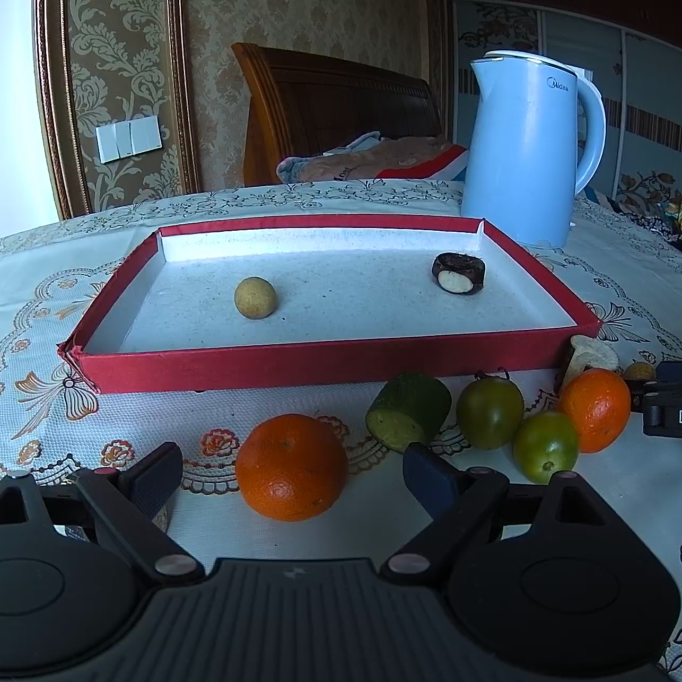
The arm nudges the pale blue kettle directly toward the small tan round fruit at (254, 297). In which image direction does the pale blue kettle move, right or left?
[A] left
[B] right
A
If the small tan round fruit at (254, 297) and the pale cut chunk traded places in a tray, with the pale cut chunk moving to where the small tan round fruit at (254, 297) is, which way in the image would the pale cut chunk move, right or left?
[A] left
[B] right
A
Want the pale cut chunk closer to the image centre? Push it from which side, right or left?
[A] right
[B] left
A
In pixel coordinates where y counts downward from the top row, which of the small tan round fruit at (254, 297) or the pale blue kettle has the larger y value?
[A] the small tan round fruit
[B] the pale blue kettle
A
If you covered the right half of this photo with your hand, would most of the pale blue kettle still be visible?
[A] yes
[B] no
B
